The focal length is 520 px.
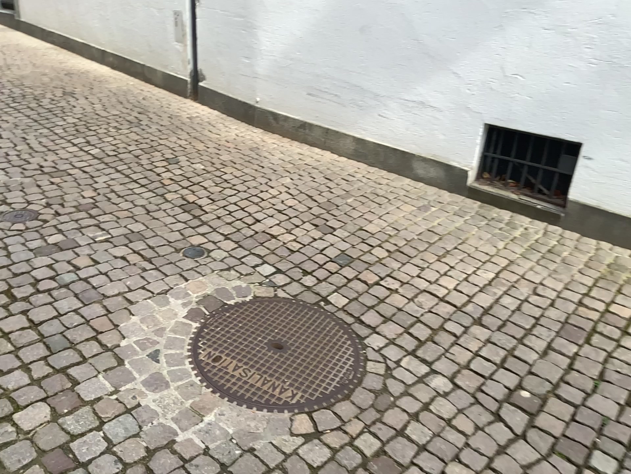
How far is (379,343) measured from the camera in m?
2.31

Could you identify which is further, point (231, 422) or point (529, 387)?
point (529, 387)

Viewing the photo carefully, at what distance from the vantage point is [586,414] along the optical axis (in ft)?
6.50

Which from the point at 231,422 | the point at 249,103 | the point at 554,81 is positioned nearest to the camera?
the point at 231,422

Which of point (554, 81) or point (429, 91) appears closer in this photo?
point (554, 81)

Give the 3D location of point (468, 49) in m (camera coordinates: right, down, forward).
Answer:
(1.00, -1.19, 3.32)

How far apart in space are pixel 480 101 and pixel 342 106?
1.12 meters

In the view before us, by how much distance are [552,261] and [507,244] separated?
0.26m

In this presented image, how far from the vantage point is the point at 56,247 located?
2676 millimetres

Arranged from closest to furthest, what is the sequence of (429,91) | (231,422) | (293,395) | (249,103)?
(231,422), (293,395), (429,91), (249,103)

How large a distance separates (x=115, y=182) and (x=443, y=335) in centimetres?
234

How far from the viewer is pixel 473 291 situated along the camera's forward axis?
266 cm

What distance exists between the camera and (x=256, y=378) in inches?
79.9

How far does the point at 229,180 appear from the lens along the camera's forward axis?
3.67 m

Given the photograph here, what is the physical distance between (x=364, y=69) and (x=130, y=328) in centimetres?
259

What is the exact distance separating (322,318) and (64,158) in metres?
2.48

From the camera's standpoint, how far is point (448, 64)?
3.43 meters

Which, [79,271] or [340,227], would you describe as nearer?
[79,271]

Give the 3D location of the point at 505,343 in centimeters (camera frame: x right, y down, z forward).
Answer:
(86, 47, 232)

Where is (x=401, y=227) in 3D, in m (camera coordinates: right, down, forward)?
(0.56, -0.06, 3.20)

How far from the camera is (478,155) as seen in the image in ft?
11.4

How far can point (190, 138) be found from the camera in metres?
4.38

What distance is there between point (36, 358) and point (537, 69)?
2982 millimetres
